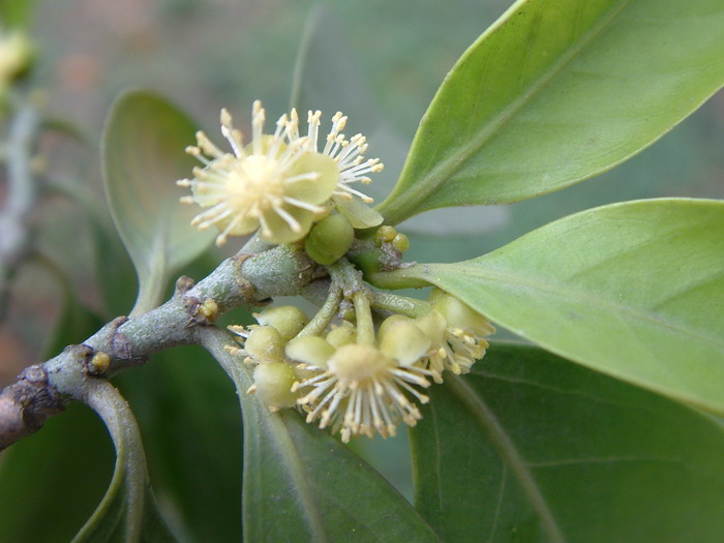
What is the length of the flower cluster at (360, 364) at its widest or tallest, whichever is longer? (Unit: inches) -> It comes to about 0.6 inches.
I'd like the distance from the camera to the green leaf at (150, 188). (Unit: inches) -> About 4.2 inches.
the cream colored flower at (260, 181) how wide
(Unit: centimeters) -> Maybe 1.1 centimeters.
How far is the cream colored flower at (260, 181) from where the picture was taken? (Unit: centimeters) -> Roughly 7.4 centimeters from the viewpoint.
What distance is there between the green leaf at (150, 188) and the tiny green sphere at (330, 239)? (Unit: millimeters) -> Around 37 millimeters.
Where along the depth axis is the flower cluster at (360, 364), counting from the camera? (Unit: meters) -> The depth is 0.071 meters.
